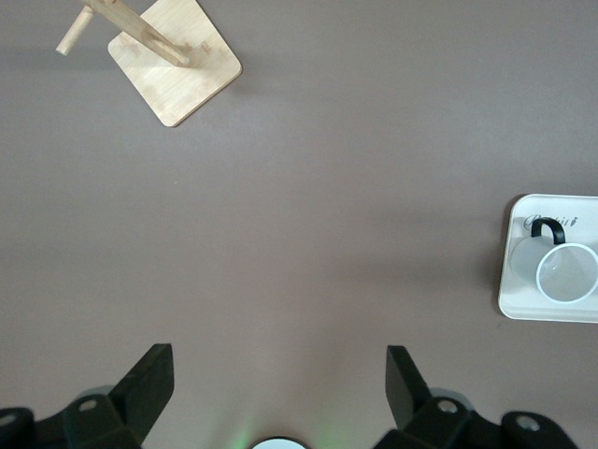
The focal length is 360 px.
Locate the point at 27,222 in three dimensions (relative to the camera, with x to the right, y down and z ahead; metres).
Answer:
(-0.493, -0.011, 0.644)

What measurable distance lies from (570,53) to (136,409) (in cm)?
73.3

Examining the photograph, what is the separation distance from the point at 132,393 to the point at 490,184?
62.7 centimetres

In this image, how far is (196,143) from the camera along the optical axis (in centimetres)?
61.0

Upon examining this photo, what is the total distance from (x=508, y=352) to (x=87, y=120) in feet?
2.786

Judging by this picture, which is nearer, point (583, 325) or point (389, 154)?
point (389, 154)

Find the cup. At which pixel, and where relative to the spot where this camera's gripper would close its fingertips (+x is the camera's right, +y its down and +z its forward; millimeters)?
(565, 271), offset (433, 7, 410)

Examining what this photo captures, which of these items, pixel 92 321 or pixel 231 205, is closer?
pixel 231 205

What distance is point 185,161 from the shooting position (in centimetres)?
61.6

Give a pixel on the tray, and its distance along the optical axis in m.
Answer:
[523, 304], 0.631 m

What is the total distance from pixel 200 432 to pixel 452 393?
49.3 centimetres

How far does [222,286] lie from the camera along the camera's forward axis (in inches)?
25.70

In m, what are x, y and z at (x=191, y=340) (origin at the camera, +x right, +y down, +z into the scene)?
(-0.207, 0.210, 0.673)

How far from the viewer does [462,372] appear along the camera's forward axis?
0.666m

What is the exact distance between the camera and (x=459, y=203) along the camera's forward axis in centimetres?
61.3

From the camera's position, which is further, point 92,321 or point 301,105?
point 92,321

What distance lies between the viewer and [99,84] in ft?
1.968

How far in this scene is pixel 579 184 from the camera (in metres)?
0.600

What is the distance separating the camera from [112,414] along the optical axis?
0.336 feet
